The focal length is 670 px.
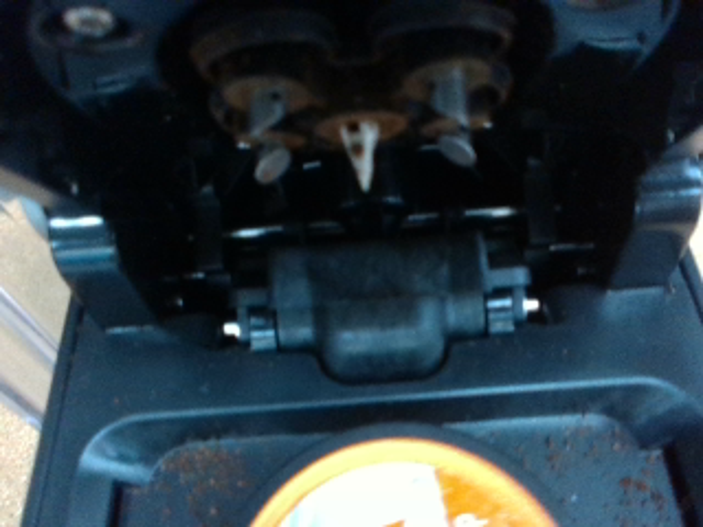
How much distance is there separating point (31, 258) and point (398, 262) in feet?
0.389

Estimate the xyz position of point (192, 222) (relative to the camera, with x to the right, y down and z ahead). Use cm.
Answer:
(-3.4, -0.8, 13.4)

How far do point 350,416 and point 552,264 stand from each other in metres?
0.053

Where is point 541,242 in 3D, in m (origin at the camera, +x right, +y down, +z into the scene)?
(0.036, -0.004, 0.134)

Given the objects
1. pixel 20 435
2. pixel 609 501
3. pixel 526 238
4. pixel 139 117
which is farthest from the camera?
pixel 20 435

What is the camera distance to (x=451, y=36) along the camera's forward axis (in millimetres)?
64

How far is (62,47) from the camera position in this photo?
2.69 inches

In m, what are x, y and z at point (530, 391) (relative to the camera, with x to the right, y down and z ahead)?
(0.029, 0.022, 0.116)

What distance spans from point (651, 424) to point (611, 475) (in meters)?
0.011

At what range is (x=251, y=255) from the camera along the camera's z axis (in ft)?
0.448

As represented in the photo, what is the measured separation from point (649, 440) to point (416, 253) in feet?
0.190

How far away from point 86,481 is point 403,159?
79 millimetres

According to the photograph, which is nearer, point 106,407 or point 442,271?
point 442,271

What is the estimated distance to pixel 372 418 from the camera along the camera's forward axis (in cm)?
12.0

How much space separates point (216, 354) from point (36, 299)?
0.255 feet

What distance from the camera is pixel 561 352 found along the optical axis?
11.9cm

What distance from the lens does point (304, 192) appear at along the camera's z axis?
0.142 m

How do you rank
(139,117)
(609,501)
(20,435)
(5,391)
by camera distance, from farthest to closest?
(20,435) → (5,391) → (609,501) → (139,117)

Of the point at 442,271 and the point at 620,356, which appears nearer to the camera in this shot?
the point at 442,271

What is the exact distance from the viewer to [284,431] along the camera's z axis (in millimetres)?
121

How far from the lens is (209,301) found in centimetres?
13.9

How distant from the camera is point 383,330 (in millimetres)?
116
